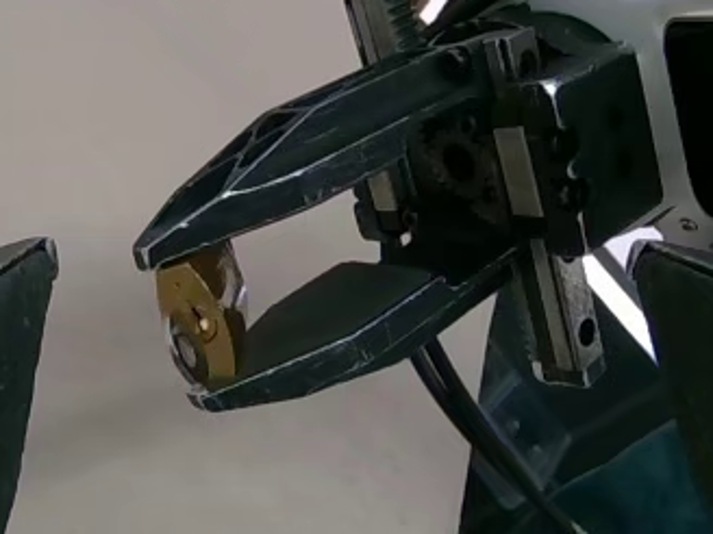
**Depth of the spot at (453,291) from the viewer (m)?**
0.172

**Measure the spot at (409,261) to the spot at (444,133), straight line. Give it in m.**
0.029

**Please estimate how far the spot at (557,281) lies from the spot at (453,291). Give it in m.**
0.022

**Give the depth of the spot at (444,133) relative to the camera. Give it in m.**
0.182

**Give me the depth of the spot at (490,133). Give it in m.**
0.174

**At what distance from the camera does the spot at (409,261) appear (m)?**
0.189

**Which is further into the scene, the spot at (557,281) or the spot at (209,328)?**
spot at (557,281)

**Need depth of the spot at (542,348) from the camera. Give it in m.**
0.188

